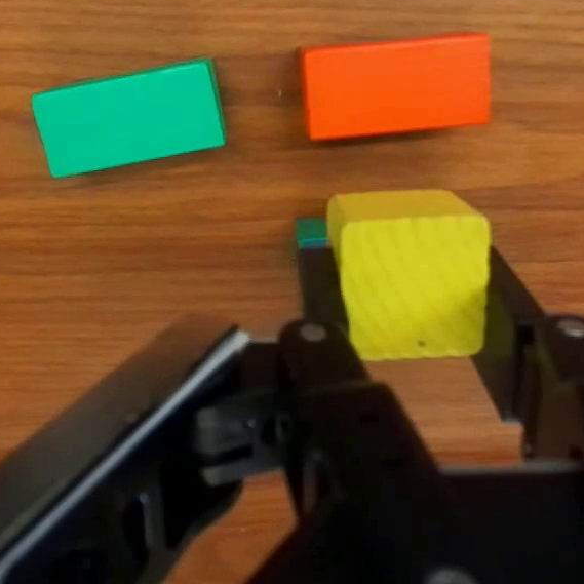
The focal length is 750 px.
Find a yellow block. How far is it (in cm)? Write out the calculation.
Location: (414, 281)
Edge pixels: (339, 278), (488, 271)
Size in pixels = √((488 − 339)² + (278 − 271)²) = 149 px
Actual size ≈ 3.0 cm
Distance = focal length × actual size / size in pixels = 750 × 3.0 / 149 = 15.1 cm
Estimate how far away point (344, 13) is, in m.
0.270
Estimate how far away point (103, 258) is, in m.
0.293
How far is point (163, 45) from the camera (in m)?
0.272
